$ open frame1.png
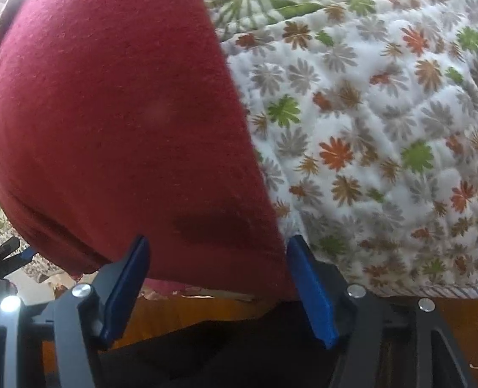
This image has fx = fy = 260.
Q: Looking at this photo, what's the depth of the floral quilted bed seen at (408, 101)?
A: Roughly 8.1 cm.
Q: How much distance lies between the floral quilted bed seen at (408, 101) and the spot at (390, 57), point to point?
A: Roughly 1.8 cm.
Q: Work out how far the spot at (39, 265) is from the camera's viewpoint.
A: Roughly 47.9 cm from the viewpoint.
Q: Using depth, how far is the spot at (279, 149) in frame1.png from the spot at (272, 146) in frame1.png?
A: approx 0.3 cm
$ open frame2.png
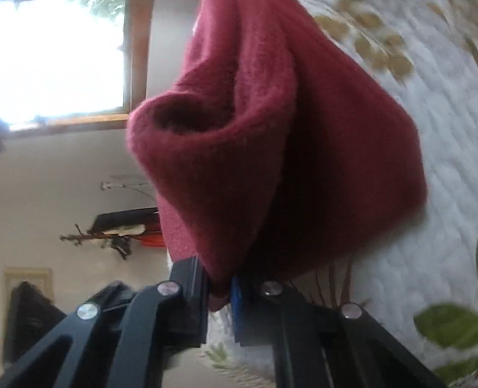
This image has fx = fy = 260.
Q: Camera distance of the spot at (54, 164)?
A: Estimated at 235.7 cm.
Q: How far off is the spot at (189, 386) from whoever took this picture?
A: It's about 195.9 cm away.
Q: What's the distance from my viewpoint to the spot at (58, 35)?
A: 141.1 cm or so.
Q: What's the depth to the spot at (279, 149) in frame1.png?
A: It's 10.4 cm away.
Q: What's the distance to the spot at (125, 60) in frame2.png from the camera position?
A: Approximately 184.6 cm.
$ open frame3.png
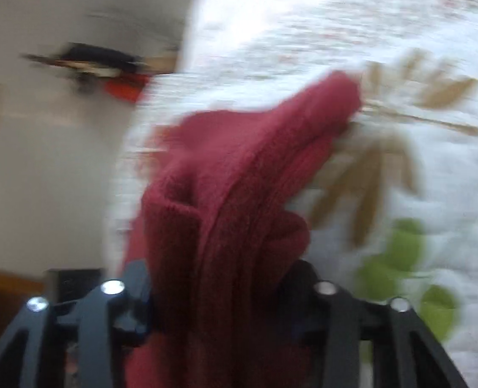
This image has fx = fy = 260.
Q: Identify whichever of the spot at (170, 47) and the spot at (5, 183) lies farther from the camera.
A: The spot at (170, 47) sits farther back.
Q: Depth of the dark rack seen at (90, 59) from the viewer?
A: It's roughly 169.7 cm from the lens.
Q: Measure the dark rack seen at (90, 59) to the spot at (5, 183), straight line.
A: Around 139.6 cm.
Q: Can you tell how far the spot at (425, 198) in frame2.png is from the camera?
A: Somewhere near 11.9 cm.
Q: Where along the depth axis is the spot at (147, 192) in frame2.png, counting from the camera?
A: Roughly 300.0 cm.
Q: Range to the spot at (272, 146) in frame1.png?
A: Its depth is about 10.4 cm.
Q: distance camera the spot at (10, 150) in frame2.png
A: Its depth is about 204.6 cm.
